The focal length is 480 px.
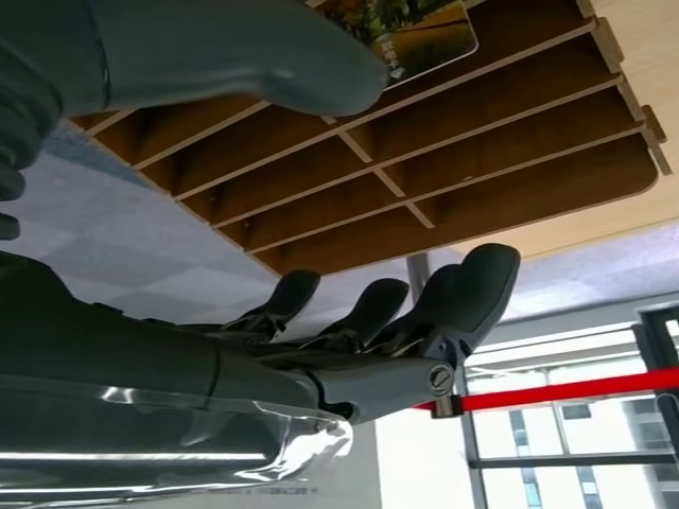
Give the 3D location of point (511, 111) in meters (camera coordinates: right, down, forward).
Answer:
(0.084, -0.069, 0.226)

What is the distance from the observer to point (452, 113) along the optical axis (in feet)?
0.80

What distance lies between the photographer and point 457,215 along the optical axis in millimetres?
292

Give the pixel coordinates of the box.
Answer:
[464,180]

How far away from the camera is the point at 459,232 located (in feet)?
0.95

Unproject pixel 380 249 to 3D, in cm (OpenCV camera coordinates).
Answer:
(2.7, -0.3, 31.4)

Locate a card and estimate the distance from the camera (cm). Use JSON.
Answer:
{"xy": [413, 31], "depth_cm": 19.1}

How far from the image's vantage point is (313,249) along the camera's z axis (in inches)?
13.36

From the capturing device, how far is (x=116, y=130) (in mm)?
268

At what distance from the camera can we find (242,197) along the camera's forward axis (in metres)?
0.30

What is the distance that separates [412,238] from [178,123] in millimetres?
153

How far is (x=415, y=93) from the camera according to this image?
22.0 cm

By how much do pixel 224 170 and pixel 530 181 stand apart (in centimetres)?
17.8

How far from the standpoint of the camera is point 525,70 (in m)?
0.23
